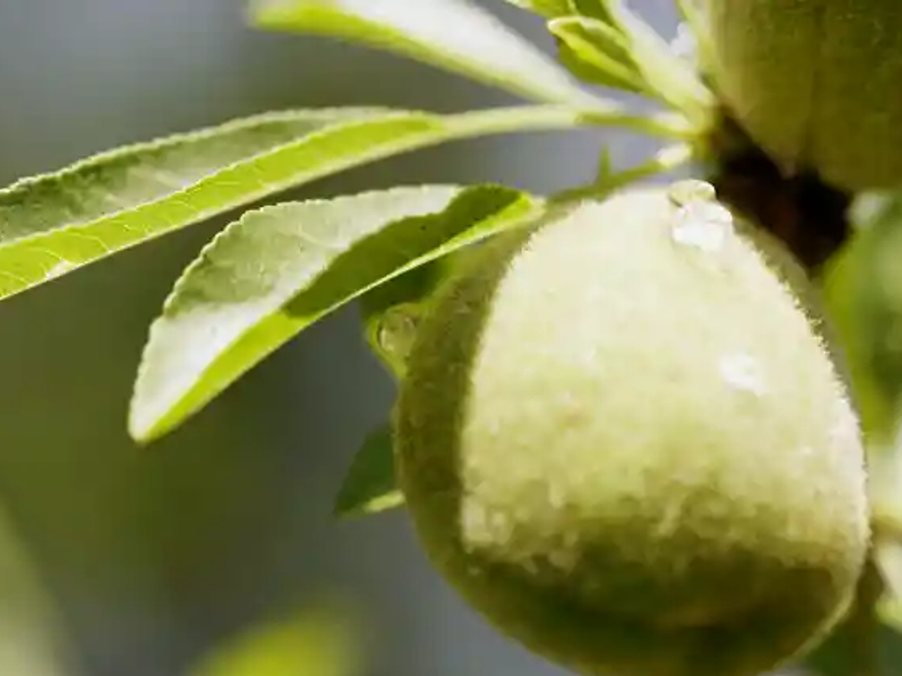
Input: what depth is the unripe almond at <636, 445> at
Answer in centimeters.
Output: Maybe 15.3 centimeters.
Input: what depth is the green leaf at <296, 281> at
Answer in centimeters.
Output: Maybe 15.6 centimeters.
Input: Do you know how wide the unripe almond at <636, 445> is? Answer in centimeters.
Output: It measures about 2.6 centimeters.
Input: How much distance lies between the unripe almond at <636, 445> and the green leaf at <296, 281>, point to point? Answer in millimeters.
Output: Roughly 22 millimeters.
